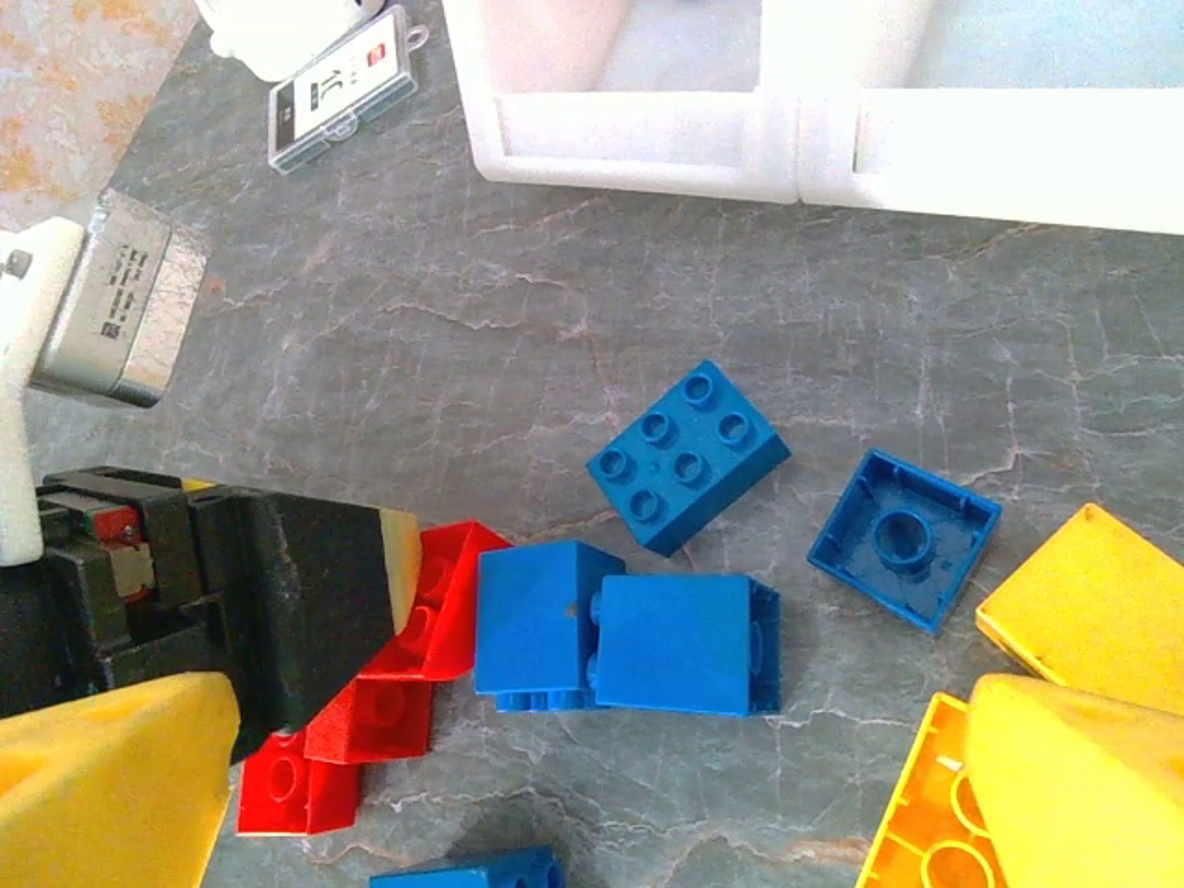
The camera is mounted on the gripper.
- max dimension of the studded blue brick at <689, 642>: 5 centimetres
- the studded blue brick at <689, 642> depth (from camera): 17 centimetres
- the studded blue brick at <689, 642> measured width: 3 centimetres
